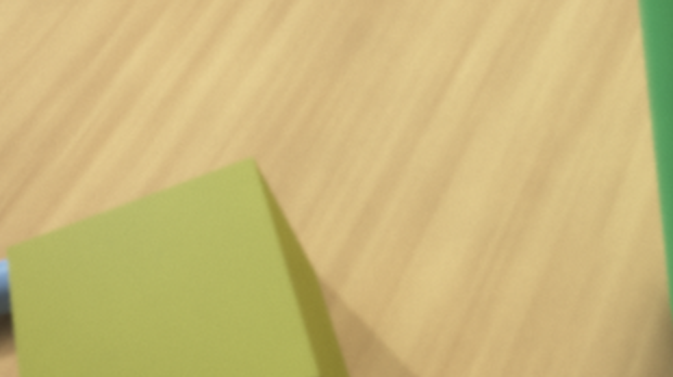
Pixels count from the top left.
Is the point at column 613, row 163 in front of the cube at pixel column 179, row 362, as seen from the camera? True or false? False.
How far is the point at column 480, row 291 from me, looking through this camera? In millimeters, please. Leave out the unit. 141
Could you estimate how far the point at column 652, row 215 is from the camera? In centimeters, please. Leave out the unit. 14.1
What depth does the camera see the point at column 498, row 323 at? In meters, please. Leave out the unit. 0.138
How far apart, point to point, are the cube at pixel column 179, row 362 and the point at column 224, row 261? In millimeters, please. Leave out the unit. 13
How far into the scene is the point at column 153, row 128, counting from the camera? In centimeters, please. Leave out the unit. 17.4
